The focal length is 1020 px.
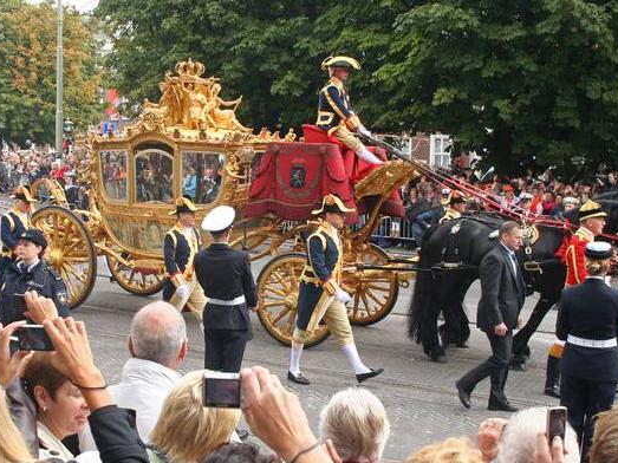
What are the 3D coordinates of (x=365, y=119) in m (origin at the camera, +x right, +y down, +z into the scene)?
(1.33, -2.63, 24.00)

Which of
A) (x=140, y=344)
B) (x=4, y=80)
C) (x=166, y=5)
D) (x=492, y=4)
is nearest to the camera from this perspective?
(x=140, y=344)

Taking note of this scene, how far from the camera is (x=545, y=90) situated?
20.6m

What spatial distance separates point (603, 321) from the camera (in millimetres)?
7112

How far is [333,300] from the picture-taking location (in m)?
9.70

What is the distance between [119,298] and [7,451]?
38.3 ft

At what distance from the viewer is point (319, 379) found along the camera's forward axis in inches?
392

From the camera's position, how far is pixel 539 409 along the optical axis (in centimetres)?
357

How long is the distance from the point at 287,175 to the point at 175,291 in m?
2.00

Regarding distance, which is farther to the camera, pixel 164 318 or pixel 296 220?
pixel 296 220

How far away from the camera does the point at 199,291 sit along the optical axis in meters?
10.6

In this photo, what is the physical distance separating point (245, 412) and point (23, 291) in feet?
20.4

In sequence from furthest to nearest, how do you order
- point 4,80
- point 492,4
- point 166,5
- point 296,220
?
point 4,80 > point 166,5 > point 492,4 > point 296,220

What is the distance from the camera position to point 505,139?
22413 millimetres

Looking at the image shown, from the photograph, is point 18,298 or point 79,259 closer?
point 18,298

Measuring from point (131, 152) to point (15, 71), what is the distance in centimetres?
3948

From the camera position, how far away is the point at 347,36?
23.2 m

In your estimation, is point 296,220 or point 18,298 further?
point 296,220

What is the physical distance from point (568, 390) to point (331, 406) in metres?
3.75

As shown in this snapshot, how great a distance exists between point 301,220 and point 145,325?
736 centimetres

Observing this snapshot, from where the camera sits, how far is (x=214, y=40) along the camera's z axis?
26207 mm

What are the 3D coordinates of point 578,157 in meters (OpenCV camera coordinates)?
(5.57, -1.53, 21.23)

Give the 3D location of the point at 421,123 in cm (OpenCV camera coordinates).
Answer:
(251, -242, 2289)
